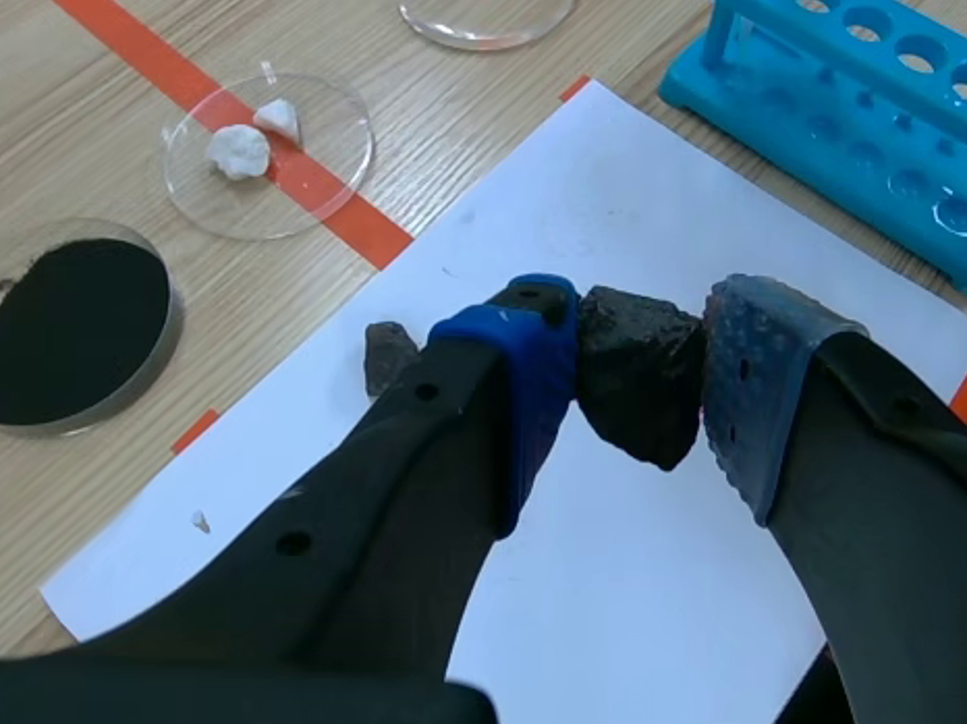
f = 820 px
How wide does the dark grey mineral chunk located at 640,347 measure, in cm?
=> 2.2 cm
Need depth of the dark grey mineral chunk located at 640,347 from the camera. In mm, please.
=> 137 mm
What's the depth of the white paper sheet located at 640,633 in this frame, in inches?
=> 10.6 in
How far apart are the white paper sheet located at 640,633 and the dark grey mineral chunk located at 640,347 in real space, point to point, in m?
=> 0.166 m
